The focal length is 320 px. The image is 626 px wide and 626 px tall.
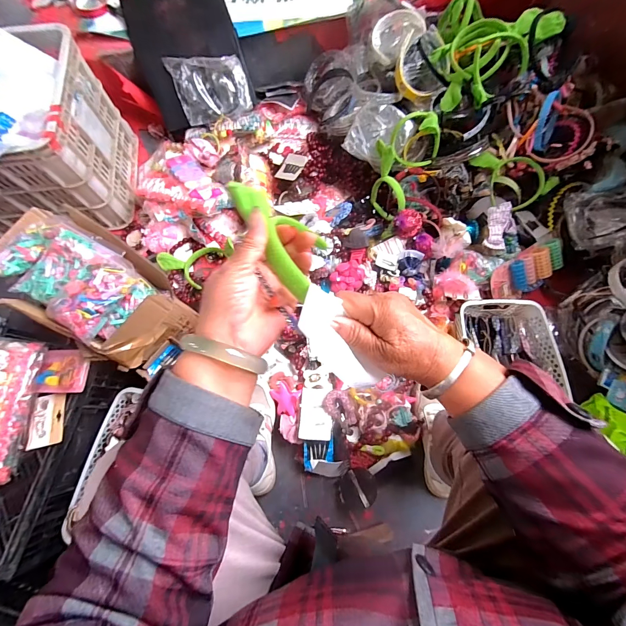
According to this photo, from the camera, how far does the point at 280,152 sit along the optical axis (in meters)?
0.938

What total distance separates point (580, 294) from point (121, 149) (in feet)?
4.084

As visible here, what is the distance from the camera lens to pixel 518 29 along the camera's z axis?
0.683 metres

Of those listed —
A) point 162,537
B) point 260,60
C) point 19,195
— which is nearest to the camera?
point 162,537

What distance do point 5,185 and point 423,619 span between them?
1.025 meters

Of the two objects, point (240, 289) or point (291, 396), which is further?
point (291, 396)

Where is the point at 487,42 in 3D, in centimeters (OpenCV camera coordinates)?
(38.8, -60.2, 71.3)

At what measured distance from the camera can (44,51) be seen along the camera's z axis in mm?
737

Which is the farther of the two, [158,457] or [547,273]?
[547,273]

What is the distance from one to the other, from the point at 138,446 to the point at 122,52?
3.586 ft

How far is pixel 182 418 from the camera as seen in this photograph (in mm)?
234

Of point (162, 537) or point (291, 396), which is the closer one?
point (162, 537)

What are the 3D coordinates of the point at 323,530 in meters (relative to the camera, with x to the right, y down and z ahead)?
(0.012, 0.235, 0.347)

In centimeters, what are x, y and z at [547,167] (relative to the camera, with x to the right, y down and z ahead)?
(56.8, -35.1, 77.7)

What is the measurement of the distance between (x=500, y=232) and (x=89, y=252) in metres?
0.873

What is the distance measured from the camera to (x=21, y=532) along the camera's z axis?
0.542m

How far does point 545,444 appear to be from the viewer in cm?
23.6

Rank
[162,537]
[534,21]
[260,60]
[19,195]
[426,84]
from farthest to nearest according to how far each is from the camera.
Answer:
1. [260,60]
2. [426,84]
3. [19,195]
4. [534,21]
5. [162,537]

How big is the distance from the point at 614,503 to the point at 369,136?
33.93 inches

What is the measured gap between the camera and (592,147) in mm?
735

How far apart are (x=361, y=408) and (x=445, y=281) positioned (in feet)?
1.190

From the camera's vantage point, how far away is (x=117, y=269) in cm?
56.3

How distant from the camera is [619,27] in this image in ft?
2.762
